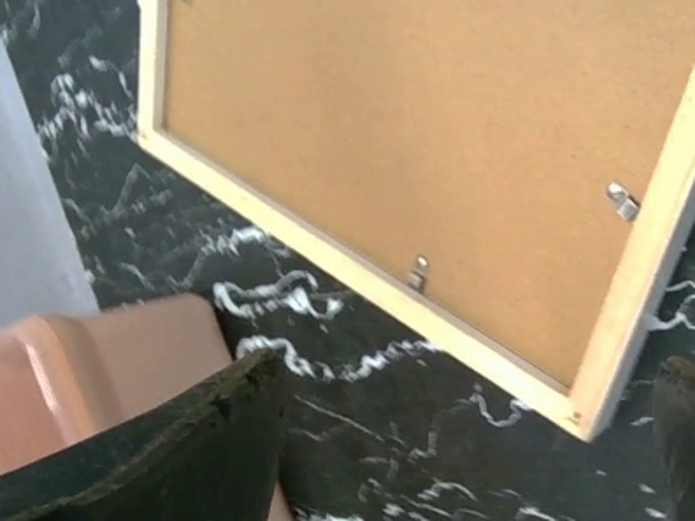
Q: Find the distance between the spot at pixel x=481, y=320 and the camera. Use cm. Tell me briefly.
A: Roughly 34.9 cm from the viewpoint.
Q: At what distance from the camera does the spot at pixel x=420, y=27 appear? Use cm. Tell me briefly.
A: 33.5 cm.
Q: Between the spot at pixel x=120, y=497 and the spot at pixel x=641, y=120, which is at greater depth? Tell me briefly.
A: The spot at pixel x=641, y=120.
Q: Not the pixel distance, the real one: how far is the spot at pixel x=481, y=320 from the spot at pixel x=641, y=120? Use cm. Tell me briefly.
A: The distance is about 12.4 cm.
